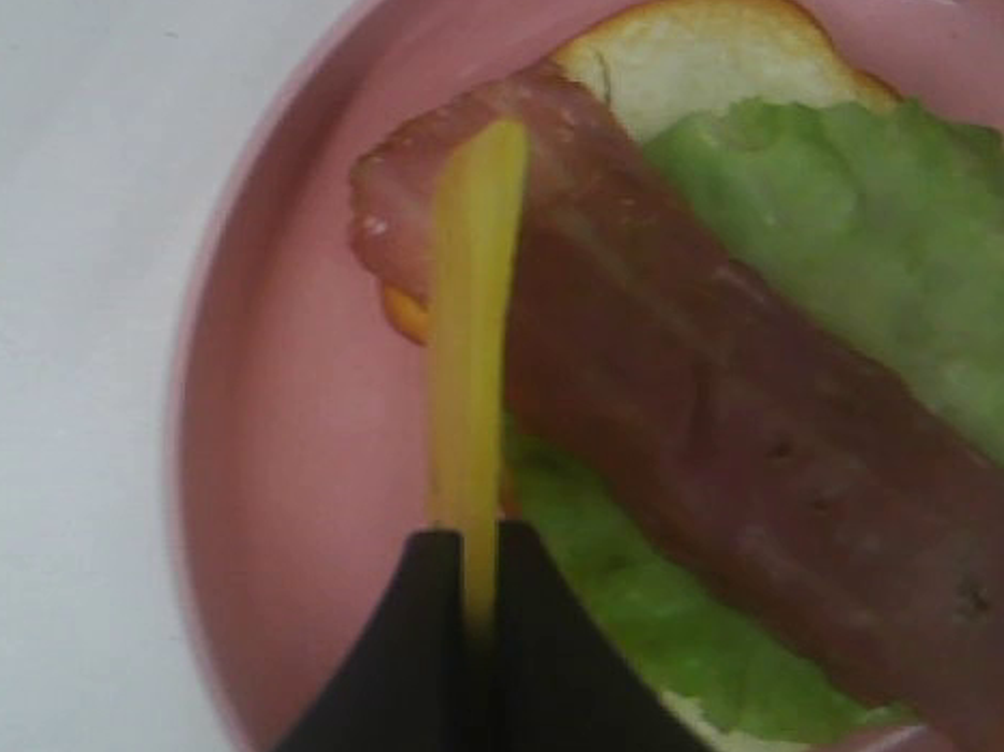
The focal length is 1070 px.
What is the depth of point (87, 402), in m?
0.213
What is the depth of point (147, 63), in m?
0.214
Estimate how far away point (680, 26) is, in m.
0.195
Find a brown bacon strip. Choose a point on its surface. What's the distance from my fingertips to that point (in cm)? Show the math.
Where the fingertips would meet: pixel (455, 607), depth ≈ 12.0 cm
Brown bacon strip: pixel (777, 473), depth ≈ 18.2 cm
Forward = object depth − fingertip depth = 18.2 − 12.0 = 6.2 cm
Right of the fingertips ≈ 5.4 cm
Down from the fingertips ≈ -0.7 cm
Distance = √(forward² + right² + down²) = √(6.2² + 5.4² + (-0.7)²) = 8.3 cm
